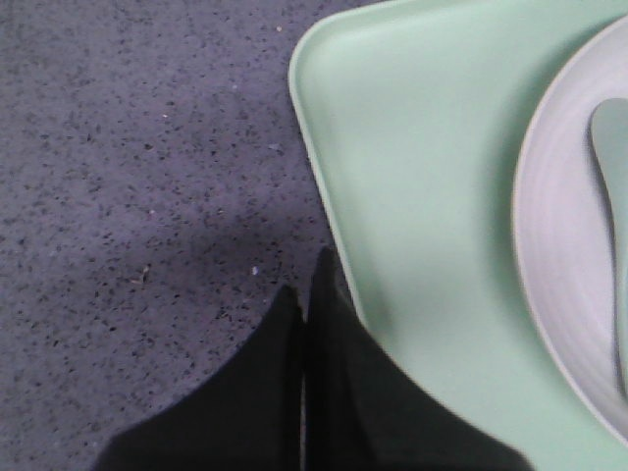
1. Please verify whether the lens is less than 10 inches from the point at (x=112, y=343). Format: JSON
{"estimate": true}
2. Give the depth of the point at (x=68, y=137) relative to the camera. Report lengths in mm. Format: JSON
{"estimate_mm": 231}
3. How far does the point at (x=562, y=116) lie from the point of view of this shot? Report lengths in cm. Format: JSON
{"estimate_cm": 21.8}
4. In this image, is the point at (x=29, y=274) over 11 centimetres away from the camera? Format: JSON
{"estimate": true}
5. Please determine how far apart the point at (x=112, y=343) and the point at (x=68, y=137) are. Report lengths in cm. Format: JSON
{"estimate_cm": 9.9}
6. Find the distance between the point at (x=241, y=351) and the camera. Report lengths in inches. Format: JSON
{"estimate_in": 3.5}
